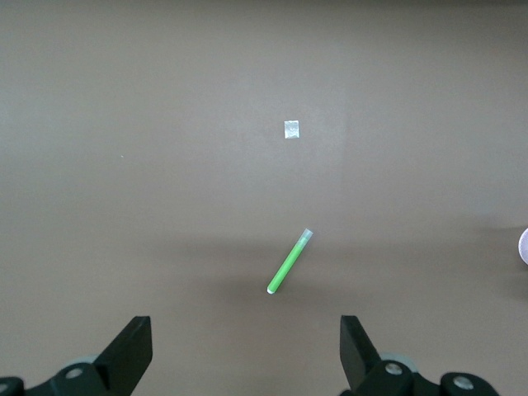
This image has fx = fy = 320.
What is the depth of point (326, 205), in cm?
55.5
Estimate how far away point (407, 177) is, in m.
0.545
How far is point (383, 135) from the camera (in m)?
0.541
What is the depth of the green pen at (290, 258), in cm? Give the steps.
Physical span ≈ 12.8 cm
Opposite edges: (269, 292), (309, 231)
Span in the image = √((309 − 269)² + (292 − 231)²) = 73 px
Distance = focal length × physical span / span in the image = 320 × 12.8 / 73 = 56.1 cm
